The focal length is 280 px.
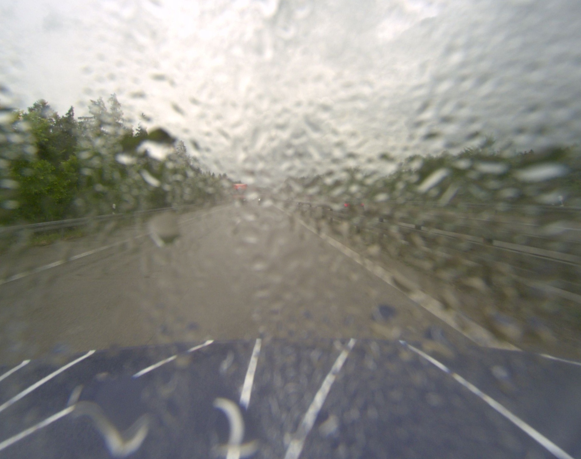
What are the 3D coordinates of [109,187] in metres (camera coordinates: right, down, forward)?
(-12.32, -2.81, 17.38)

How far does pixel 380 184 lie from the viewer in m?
45.4

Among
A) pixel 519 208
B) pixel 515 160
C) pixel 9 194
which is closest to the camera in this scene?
pixel 9 194

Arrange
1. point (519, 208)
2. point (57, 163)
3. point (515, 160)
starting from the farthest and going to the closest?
point (515, 160), point (519, 208), point (57, 163)

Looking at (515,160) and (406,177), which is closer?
(515,160)

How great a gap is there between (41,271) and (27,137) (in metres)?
9.50

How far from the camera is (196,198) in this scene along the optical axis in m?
45.5

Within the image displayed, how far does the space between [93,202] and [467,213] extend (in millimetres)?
26739

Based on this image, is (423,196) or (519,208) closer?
(519,208)

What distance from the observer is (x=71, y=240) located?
37.5 ft

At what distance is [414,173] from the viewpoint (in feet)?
123

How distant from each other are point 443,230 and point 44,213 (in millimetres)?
16946

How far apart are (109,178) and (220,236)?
12.5 meters

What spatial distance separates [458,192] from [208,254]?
28.5m

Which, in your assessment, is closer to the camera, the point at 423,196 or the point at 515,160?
the point at 515,160

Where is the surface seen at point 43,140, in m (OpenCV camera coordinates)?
(-13.16, -4.67, 12.93)

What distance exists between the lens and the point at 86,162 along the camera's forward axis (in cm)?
1744

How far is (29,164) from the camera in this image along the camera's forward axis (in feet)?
35.6

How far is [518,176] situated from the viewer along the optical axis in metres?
22.8

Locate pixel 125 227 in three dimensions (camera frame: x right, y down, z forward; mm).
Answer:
(-10211, -135, 16064)

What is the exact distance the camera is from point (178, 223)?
17365 millimetres

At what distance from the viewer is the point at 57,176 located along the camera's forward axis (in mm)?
13640

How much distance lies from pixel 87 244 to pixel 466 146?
97.2 feet
